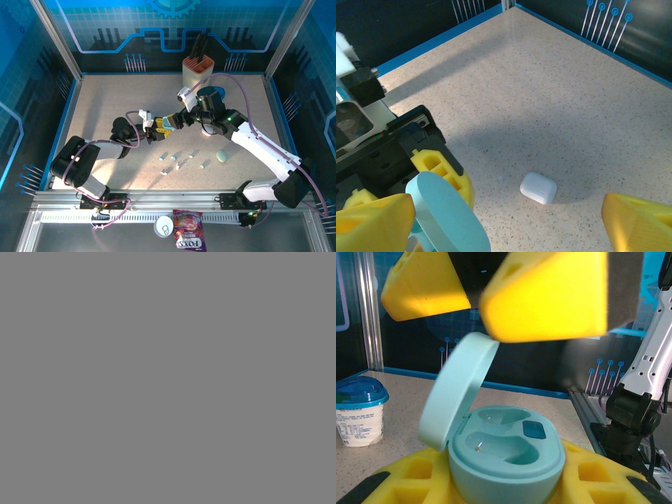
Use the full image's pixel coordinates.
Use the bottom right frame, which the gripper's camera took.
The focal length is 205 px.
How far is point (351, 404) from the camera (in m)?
0.332
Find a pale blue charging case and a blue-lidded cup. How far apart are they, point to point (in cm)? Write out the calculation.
Pale blue charging case: at (507, 454), depth ~ 6.8 cm
Blue-lidded cup: at (360, 409), depth ~ 34.1 cm
Offset across the image ~ 24.5 cm
Depth offset = 34.1 - 6.8 = 27.3 cm
Total distance = sqrt(offset across the image**2 + depth offset**2) = sqrt(24.5**2 + 27.3**2) = 36.7 cm
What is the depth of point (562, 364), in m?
0.714
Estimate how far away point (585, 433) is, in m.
0.502
